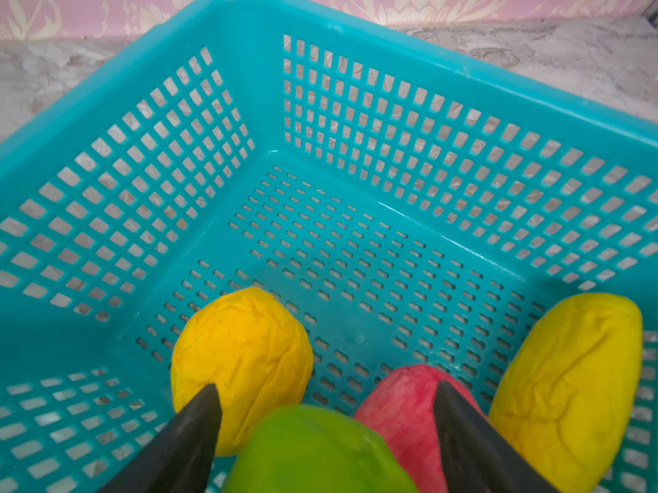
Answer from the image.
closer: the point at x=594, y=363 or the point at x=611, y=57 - The point at x=594, y=363
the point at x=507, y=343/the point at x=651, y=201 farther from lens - The point at x=507, y=343
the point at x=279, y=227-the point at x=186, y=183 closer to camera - The point at x=186, y=183
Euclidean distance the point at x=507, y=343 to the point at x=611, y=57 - 349 millimetres
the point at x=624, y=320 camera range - 152 millimetres
